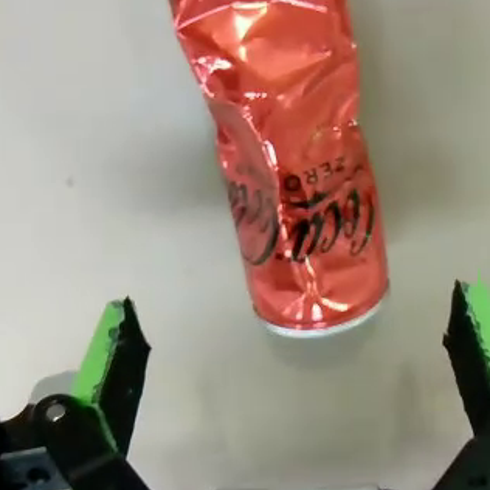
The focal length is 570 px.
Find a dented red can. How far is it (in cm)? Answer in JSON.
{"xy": [279, 123], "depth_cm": 15.7}
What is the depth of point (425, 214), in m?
0.218
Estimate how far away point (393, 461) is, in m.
0.260
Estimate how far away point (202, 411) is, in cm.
25.4
